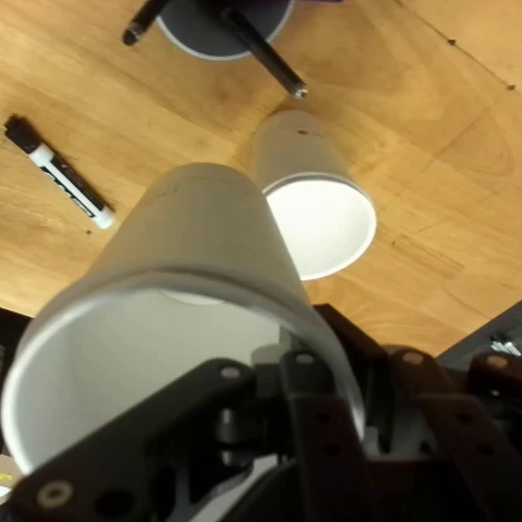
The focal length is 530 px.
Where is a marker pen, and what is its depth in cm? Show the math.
Position in the image: (63, 174)
Endpoints: (7, 118), (112, 222)
Apparent size = sqrt((112 - 7)^2 + (222 - 118)^2) = 148 px
Real size: about 11.9 cm
Distance from the camera = focal length * real size / apparent size = 530 * 11.9 / 148 = 42.6 cm
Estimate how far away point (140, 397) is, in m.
0.190
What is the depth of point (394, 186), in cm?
47.8
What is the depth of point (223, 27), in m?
0.309
